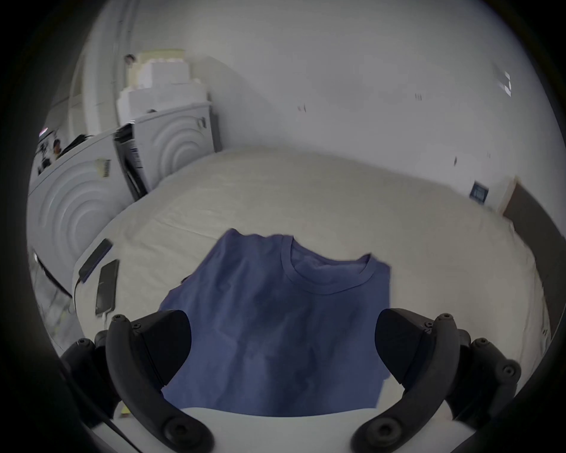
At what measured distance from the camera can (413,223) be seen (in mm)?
399

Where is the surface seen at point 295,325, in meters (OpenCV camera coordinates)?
(0.018, 0.145, 0.218)

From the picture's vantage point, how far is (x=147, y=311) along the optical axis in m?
0.222

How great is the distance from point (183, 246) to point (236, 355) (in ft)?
0.877

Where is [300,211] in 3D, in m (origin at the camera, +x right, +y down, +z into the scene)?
(0.046, -0.040, 0.438)

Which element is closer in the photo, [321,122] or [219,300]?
[219,300]

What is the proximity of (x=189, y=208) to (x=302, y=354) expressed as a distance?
0.475 m

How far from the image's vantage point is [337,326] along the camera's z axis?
0.206m

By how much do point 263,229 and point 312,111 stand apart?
2.691 feet

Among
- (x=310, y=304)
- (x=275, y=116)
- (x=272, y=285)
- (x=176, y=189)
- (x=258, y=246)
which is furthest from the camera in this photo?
(x=275, y=116)

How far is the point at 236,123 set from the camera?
1016mm

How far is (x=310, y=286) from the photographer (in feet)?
0.871

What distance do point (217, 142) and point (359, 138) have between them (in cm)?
101.8

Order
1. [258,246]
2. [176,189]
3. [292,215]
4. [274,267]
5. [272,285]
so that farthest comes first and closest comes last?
[176,189], [292,215], [258,246], [274,267], [272,285]

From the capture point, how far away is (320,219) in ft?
1.356

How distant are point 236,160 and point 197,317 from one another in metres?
0.712

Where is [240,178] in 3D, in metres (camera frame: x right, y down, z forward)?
(-0.158, -0.181, 0.602)

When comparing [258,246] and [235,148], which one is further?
[235,148]

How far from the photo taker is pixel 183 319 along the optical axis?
0.073m

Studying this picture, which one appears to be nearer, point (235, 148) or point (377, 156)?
point (377, 156)

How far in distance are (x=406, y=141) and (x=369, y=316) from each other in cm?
96.5

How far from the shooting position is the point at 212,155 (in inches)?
33.42

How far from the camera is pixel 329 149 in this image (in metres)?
0.920
